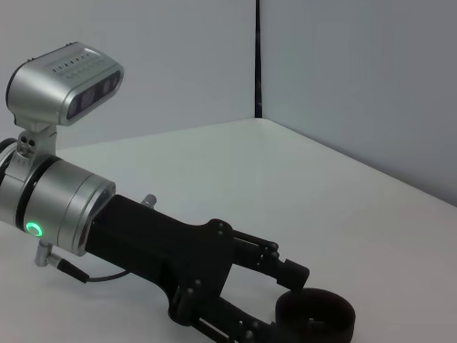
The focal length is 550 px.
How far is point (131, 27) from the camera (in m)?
0.780
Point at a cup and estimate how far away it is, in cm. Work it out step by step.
Location: (315, 317)
Opposite edges: (276, 315), (355, 315)
Size in the image = 355 - 276 = 79 px
Physical size: about 5.3 cm
Distance = focal length * physical size / size in the image = 550 * 5.3 / 79 = 36.9 cm
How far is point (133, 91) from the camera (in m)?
0.811
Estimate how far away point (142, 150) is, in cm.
77.9
